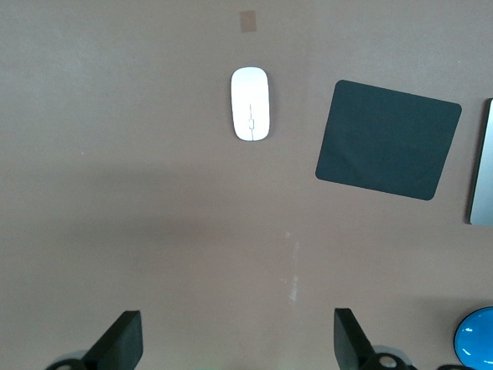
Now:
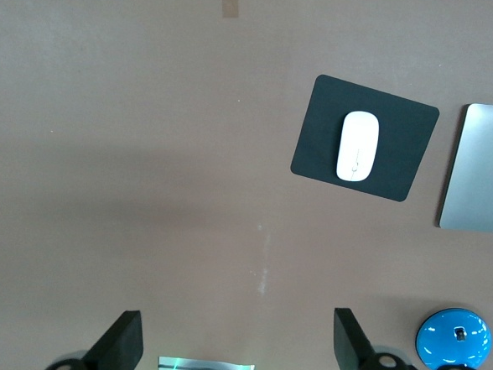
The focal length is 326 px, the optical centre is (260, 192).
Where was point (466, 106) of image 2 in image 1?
[489, 100]
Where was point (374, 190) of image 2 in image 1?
[400, 191]
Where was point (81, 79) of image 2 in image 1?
[109, 101]
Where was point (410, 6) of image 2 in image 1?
[425, 6]
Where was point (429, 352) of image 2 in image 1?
[468, 354]
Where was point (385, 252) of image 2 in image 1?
[416, 252]
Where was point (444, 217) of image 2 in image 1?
[474, 214]
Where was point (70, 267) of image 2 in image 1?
[103, 284]
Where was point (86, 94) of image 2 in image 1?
[114, 115]
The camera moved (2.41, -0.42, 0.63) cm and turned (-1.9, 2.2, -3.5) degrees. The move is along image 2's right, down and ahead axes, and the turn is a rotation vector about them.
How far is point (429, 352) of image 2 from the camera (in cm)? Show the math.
Match in image 1: (468, 354)
Lens distortion: small
Without the rotation = (468, 354) rotated by (1.9, -2.2, 3.5) degrees = (438, 349)
Parallax in x = 438 - 429 = 9 px, too small to triangulate
Estimated depth: about 62.6 cm
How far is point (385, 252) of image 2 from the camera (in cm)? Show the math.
Match in image 1: (416, 252)
Lens distortion: small
Without the rotation = (416, 252) rotated by (1.9, -2.2, 3.5) degrees = (397, 249)
Parallax in x = 397 - 385 = 12 px
Pixels from centre = 397 - 260 = 137 px
Depth = (focal length * move right - pixels from centre * move ahead) / parallax = (326 * 2.41 - 137 * 0.63) / 12 = (785.66 - 86.31) / 12 = 699.35 / 12 = 58.3 cm
